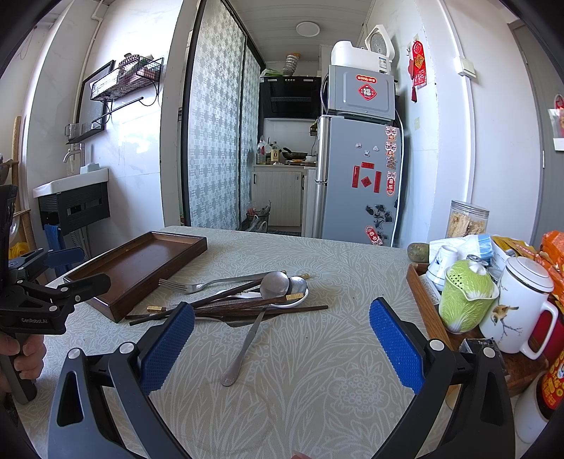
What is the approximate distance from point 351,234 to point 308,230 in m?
0.471

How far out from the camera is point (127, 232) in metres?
0.890

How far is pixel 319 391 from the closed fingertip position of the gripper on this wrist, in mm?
112

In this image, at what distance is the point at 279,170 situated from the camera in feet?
7.291

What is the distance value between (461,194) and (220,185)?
1500 mm

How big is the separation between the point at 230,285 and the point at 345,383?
0.227 meters

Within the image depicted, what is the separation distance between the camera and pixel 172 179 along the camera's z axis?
2.838ft

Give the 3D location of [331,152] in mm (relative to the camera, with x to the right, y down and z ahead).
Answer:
(219, -376, 882)

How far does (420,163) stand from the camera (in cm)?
75.6

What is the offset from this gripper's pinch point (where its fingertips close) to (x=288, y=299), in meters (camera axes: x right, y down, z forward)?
(0.008, 0.041, 0.135)

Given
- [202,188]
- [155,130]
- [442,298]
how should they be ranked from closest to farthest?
1. [442,298]
2. [155,130]
3. [202,188]

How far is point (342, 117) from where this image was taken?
0.822 metres

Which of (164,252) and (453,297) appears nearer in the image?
(453,297)

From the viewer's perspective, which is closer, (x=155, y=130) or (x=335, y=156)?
(x=155, y=130)

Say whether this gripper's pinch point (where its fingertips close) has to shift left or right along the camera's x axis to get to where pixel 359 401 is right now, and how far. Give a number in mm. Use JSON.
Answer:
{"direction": "right", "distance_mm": 68}

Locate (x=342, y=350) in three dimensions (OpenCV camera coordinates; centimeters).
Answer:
(6.7, 12.3, 20.8)

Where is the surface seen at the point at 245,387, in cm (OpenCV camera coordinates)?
(-3.2, 13.6, 16.1)

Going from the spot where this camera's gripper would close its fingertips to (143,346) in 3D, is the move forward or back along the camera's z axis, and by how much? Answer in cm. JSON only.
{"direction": "back", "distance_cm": 6.6}

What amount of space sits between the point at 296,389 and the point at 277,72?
270.7 centimetres

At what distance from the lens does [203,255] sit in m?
0.436

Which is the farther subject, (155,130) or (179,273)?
(155,130)

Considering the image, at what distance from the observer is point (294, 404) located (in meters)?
0.145

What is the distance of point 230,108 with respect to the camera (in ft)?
4.828

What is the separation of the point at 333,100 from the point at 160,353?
1.016 metres

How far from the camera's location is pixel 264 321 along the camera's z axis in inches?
10.04

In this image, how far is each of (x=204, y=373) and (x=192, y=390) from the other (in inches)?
0.95

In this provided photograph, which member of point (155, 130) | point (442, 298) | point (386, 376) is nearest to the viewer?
point (386, 376)
